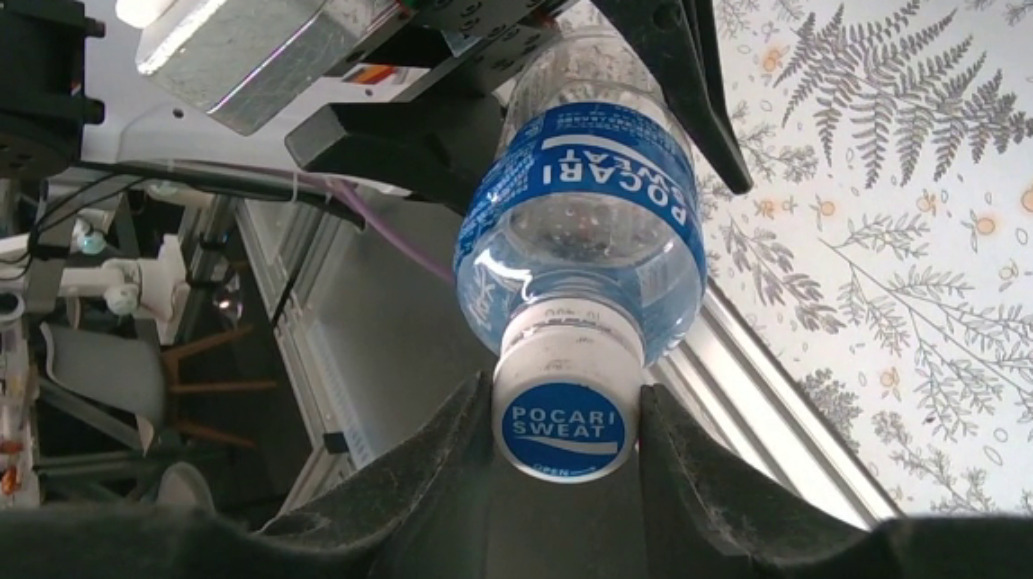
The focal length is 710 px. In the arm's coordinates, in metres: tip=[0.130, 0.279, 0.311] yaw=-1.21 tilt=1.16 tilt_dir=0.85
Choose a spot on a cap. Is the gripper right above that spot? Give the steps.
Cap: pixel (560, 421)
Where the gripper would land: (569, 392)
Gap right in the picture ≈ 0.008 m
Gap up in the picture ≈ -0.004 m
Picture right, in the arm's axes = (cos(yaw), sin(yaw)) = (cos(-1.21), sin(-1.21)) = (0.353, -0.936)
Picture up, in the arm's axes = (-sin(yaw), cos(yaw)) = (0.936, 0.353)
Move = gap right × picture right + gap up × picture up = 0.008 × (0.353, -0.936) + (-0.004) × (0.936, 0.353) = (-0.001, -0.009) m
New position = tip + move = (0.130, 0.279) + (-0.001, -0.009) = (0.129, 0.270) m
Distance to move = √((-0.001)² + (-0.009)²) = 0.009 m
Lined up (within 0.02 m)? 0.009 < 0.02, so yes
